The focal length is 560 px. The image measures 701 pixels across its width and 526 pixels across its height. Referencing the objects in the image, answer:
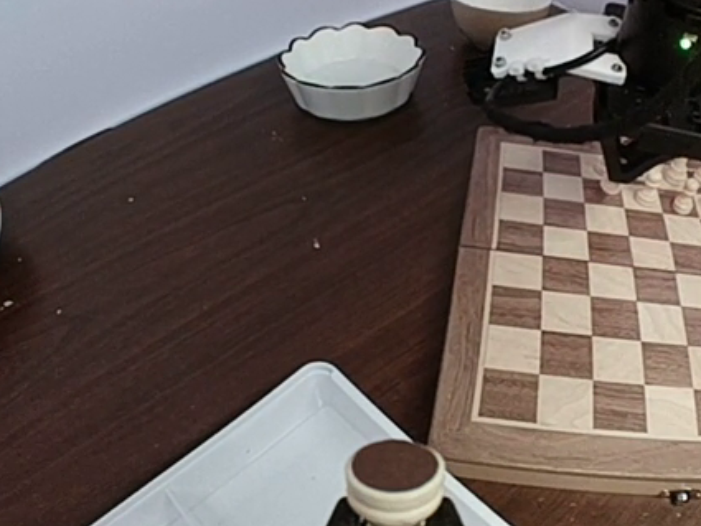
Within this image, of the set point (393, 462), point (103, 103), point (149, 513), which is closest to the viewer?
point (393, 462)

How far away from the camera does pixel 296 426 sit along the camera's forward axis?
0.30 metres

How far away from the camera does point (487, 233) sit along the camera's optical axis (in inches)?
14.09

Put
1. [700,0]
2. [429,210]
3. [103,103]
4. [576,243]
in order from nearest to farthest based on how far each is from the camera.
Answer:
[700,0] → [576,243] → [429,210] → [103,103]

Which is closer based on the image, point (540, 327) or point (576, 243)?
point (540, 327)

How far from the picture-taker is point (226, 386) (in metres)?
0.33

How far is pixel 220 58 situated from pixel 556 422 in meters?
0.53

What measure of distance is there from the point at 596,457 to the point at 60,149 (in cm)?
56.8

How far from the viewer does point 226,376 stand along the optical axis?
330 millimetres

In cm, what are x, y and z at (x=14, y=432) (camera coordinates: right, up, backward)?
(-22.0, -11.2, -30.7)

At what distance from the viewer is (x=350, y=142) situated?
1.582 feet

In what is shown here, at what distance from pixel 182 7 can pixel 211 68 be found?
0.280ft

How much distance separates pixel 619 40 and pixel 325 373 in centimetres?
23.2

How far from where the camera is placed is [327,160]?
0.47m

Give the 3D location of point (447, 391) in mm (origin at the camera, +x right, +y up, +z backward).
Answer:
(51, -68, -284)

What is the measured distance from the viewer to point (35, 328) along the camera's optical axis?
0.36 meters

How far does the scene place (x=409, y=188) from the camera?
1.422 feet

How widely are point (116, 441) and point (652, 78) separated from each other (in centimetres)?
36.0

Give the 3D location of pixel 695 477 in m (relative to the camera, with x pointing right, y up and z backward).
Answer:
(0.174, -0.113, -0.232)

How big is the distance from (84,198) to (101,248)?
0.249 feet

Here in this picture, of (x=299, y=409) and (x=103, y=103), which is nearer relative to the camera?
(x=299, y=409)

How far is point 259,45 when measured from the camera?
0.62 metres

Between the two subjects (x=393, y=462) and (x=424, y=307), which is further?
(x=424, y=307)
